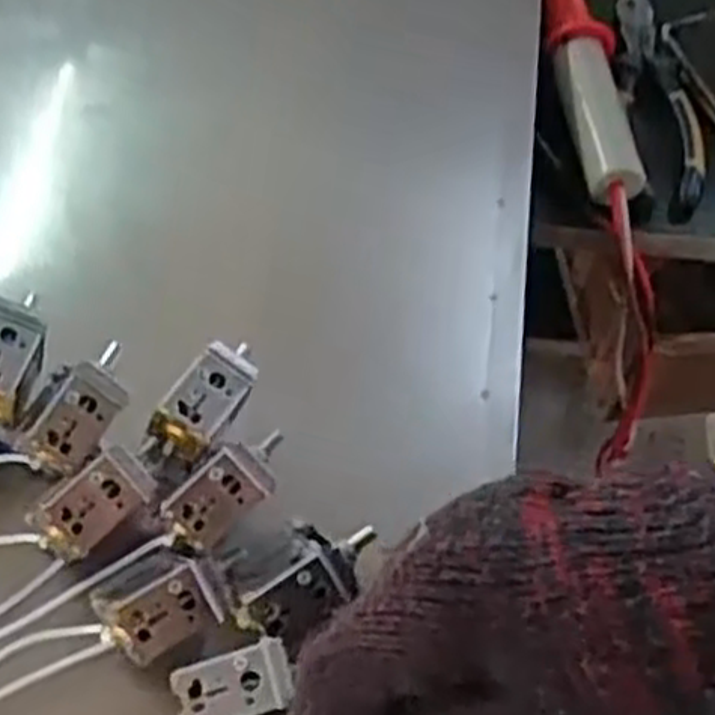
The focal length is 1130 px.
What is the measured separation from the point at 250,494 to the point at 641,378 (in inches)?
14.65

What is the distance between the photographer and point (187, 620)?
38.0cm

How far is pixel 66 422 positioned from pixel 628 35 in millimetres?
429

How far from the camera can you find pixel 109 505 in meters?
0.40

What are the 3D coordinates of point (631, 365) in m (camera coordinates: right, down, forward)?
(0.167, 0.005, 0.696)

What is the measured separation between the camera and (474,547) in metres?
0.31

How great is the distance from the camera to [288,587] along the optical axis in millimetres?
381

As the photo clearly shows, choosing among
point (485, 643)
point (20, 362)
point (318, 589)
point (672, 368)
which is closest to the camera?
point (485, 643)

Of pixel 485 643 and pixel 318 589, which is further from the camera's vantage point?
pixel 318 589

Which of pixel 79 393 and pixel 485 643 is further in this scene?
pixel 79 393

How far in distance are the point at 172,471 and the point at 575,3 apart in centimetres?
36.6

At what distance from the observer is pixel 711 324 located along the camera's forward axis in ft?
2.33

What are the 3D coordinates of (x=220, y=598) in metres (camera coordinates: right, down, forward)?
(-0.048, 0.084, 0.387)

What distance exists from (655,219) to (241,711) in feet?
1.25

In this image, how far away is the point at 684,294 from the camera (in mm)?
691

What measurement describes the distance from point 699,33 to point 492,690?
493 mm

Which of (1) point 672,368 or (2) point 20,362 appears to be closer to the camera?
(2) point 20,362

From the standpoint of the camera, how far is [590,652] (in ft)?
0.98

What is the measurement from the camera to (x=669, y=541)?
30.4 centimetres

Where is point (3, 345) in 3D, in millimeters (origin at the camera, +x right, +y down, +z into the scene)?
(-135, -4, 424)

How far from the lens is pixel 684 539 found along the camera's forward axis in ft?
0.99

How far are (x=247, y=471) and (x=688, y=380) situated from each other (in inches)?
15.40

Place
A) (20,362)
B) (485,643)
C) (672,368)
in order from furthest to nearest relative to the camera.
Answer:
(672,368) > (20,362) > (485,643)
